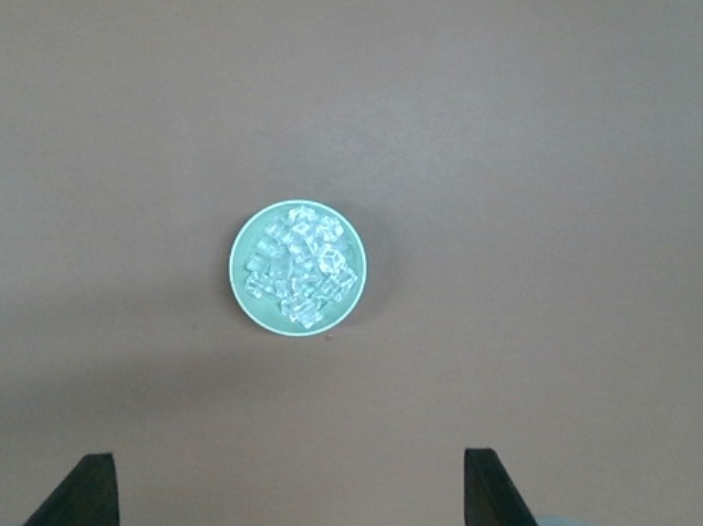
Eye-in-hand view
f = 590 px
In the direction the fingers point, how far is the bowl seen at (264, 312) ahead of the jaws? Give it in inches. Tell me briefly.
16.9 inches or so.
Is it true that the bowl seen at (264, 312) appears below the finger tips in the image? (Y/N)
N.
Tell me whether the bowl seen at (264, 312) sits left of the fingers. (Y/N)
Y.
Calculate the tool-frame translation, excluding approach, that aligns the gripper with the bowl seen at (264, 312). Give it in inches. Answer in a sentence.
It's 2.1 inches left and 2.2 inches down in the gripper's frame.
